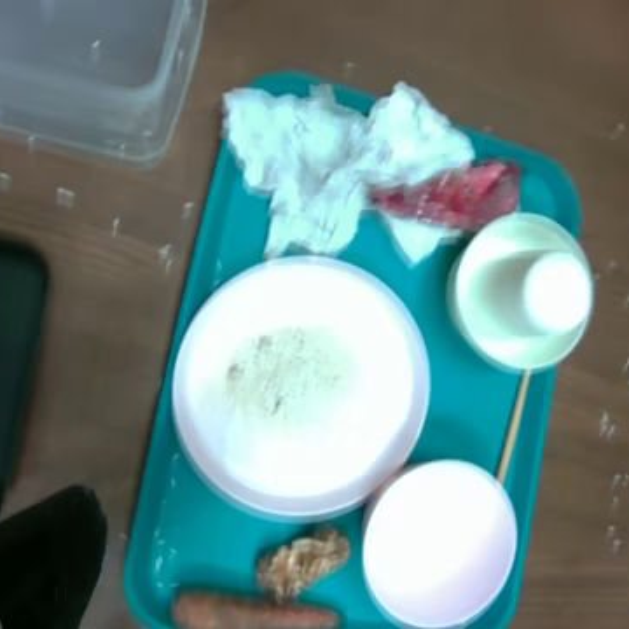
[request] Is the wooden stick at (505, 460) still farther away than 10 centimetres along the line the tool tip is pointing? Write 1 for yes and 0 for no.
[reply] 1
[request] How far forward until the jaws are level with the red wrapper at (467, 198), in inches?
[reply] I'd say 14.9 inches.
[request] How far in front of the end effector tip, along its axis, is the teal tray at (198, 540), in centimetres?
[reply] 22.1 centimetres from the fingertips.
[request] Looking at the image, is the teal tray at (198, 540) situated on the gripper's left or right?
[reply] Looks like left.
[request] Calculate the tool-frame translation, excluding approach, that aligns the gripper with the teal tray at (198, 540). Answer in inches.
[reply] It's 5.0 inches left and 9.8 inches down in the gripper's frame.
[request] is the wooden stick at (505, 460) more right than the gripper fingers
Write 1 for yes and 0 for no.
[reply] 1
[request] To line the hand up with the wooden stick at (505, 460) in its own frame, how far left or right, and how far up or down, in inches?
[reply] It's 4.2 inches right and 9.6 inches down.
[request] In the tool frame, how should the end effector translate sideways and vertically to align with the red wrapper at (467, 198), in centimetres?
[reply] Move 7.2 centimetres right and 4.3 centimetres down.
